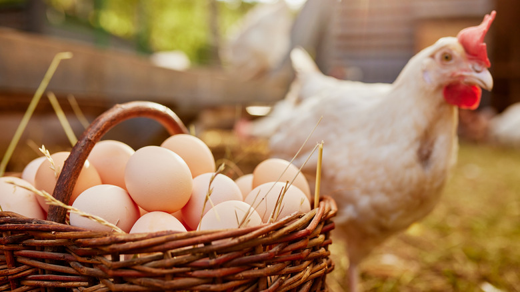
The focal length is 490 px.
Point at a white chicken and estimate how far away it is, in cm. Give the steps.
Pixel: (383, 135)
Edges: (321, 191), (493, 17)
Apparent size = sqrt((493 - 321)^2 + (191 - 17)^2) = 245 px
Actual size: about 24.1 cm
Depth = focal length * actual size / apparent size = 490 * 24.1 / 245 = 48.2 cm
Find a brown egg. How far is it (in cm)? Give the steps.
Pixel: (105, 208)
Edges: (72, 205), (138, 209)
Apparent size = sqrt((138 - 72)^2 + (209 - 205)^2) = 66 px
Actual size: about 4.7 cm
Depth = focal length * actual size / apparent size = 490 * 4.7 / 66 = 34.9 cm
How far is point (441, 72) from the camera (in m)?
0.45
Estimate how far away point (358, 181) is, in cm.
48.0
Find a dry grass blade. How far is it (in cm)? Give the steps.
Pixel: (65, 206)
Edges: (8, 179), (124, 233)
Apparent size = sqrt((124 - 8)^2 + (233 - 179)^2) = 128 px
Actual size: about 8.2 cm
Depth = focal length * actual size / apparent size = 490 * 8.2 / 128 = 31.4 cm
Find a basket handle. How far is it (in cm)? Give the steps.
Pixel: (96, 135)
Edges: (48, 213), (155, 103)
Apparent size = sqrt((155 - 48)^2 + (213 - 103)^2) = 153 px
Actual size: about 10.9 cm
Depth = focal length * actual size / apparent size = 490 * 10.9 / 153 = 34.9 cm
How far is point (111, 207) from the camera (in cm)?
34.6
